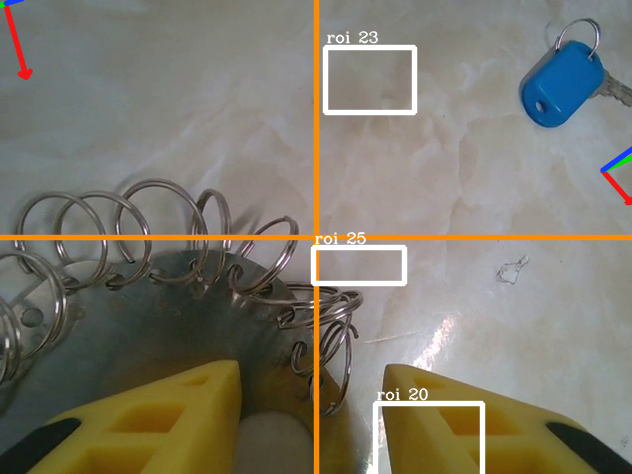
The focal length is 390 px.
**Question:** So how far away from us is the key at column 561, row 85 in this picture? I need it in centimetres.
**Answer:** 15.4 cm

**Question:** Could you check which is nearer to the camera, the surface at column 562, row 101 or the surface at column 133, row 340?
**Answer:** the surface at column 133, row 340

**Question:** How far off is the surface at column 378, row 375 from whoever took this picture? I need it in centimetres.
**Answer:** 11.1 cm

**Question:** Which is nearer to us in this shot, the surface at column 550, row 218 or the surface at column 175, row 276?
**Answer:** the surface at column 175, row 276

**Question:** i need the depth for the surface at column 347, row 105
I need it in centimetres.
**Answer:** 12.6 cm

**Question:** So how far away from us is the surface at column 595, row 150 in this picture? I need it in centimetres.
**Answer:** 15.9 cm

